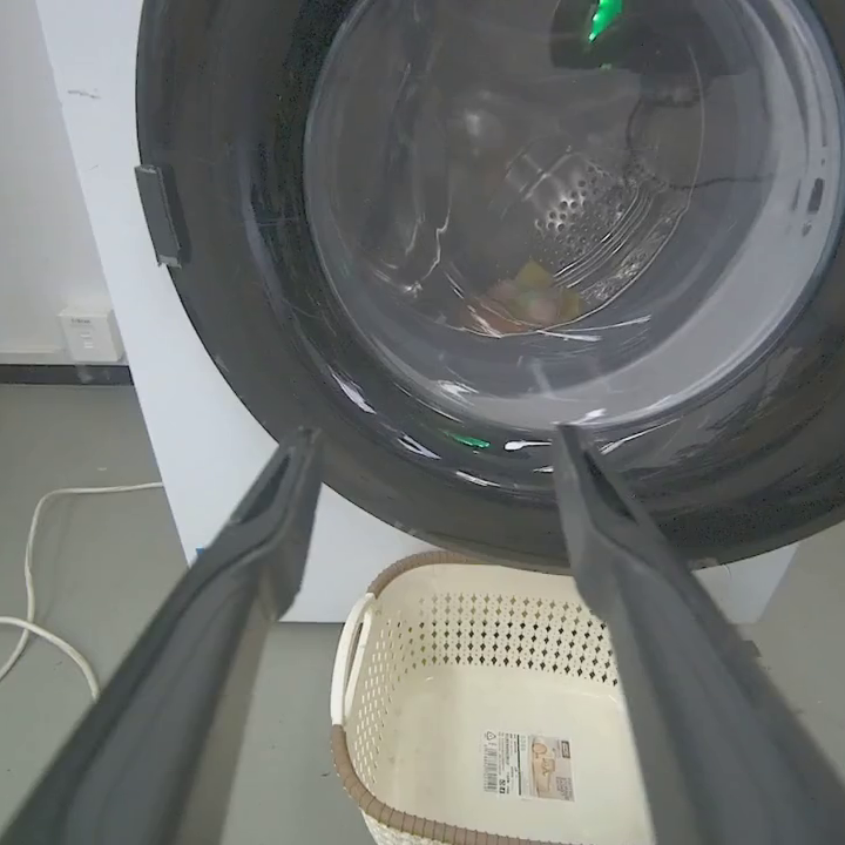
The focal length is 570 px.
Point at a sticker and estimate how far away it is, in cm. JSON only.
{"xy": [528, 758], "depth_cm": 53.1}
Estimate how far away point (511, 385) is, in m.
0.47
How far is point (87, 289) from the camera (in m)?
1.00
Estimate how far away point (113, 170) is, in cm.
36.9
